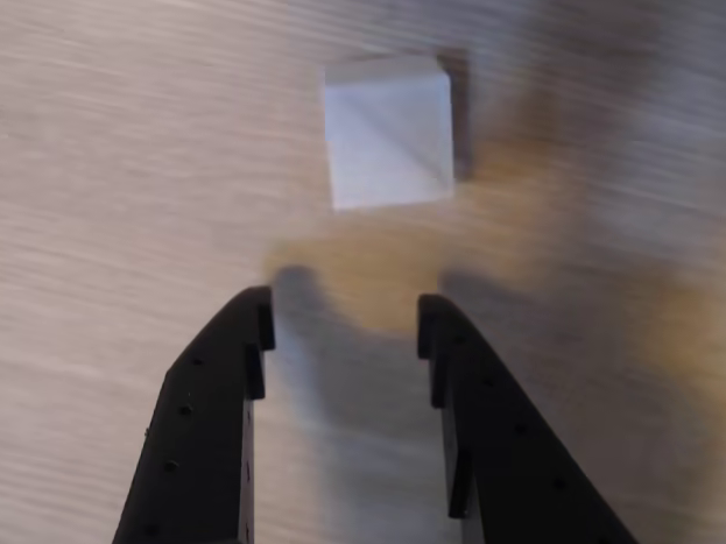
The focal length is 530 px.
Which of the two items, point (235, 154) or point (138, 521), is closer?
point (138, 521)

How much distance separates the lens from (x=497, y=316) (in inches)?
5.55

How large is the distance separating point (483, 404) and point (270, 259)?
0.225 feet

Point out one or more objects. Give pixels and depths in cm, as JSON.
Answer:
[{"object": "bench", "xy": [105, 225], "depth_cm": 12.9}, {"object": "white block", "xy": [389, 132], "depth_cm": 10.6}]

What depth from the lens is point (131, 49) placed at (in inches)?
4.51

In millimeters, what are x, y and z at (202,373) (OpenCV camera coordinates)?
(-30, 19, 96)

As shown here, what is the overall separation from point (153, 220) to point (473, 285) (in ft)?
0.280

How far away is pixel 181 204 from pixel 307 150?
0.035 m

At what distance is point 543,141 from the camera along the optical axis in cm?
12.5

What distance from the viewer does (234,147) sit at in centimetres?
12.4

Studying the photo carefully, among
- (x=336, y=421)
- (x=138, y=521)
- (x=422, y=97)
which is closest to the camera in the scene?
(x=138, y=521)

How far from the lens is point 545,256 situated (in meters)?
0.135

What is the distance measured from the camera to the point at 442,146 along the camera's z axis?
10.7 centimetres

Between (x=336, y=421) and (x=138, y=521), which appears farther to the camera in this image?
(x=336, y=421)

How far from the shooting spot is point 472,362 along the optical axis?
10.1cm

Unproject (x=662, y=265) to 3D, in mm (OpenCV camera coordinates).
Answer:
(86, -1, 133)

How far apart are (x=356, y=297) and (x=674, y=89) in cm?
10.5

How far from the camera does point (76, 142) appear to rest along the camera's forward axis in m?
0.122
